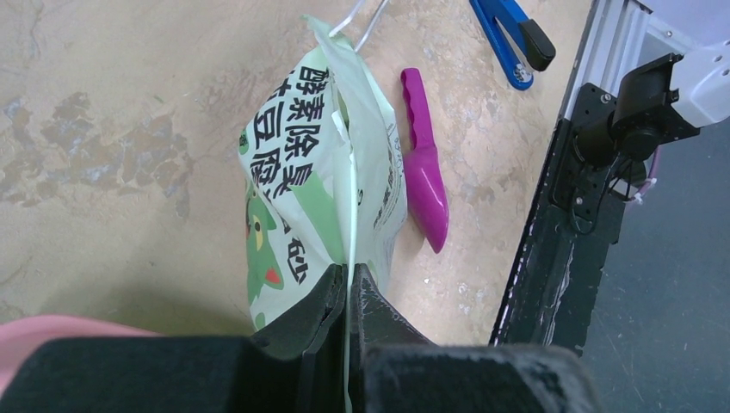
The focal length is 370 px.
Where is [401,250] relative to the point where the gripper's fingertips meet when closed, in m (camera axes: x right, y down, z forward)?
(0.043, 0.022, 0.276)

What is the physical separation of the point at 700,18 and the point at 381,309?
0.775 metres

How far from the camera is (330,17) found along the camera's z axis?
0.468 meters

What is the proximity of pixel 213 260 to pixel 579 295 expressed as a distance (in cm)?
43.3

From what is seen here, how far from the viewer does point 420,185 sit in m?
0.390

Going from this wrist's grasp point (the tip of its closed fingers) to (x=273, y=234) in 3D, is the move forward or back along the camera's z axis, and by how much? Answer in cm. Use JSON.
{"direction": "forward", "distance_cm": 4.8}

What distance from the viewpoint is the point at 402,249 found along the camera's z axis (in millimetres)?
425

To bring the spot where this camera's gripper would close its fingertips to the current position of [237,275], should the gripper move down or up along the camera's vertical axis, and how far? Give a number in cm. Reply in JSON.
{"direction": "down", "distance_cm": 4.3}

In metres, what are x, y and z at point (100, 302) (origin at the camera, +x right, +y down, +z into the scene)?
(-0.256, 0.088, 0.346)

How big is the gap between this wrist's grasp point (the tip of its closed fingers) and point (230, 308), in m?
0.271

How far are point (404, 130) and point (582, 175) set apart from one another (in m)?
0.250

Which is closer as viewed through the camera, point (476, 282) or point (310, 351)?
point (310, 351)

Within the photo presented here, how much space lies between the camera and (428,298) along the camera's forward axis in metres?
0.422

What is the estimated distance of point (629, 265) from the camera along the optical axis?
1.595 feet

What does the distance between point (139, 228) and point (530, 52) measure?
49.9 cm

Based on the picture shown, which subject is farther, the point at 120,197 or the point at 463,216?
the point at 463,216

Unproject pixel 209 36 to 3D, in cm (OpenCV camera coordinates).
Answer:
(-18.7, -20.1, 42.6)

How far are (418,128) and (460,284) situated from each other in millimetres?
188

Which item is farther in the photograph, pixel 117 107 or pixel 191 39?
pixel 191 39

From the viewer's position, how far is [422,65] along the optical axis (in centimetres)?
48.5

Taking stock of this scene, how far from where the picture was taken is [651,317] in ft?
1.564

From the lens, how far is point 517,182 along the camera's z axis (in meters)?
0.482

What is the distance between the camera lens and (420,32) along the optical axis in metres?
0.495

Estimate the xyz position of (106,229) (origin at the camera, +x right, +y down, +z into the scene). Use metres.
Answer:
(-0.260, 0.019, 0.360)

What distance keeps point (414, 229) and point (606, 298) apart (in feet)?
0.878

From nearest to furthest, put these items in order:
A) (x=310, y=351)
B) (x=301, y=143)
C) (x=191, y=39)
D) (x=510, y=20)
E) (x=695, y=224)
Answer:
(x=310, y=351) → (x=301, y=143) → (x=191, y=39) → (x=510, y=20) → (x=695, y=224)

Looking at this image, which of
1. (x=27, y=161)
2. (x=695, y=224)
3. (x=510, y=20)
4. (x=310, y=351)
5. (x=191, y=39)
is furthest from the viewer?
(x=695, y=224)
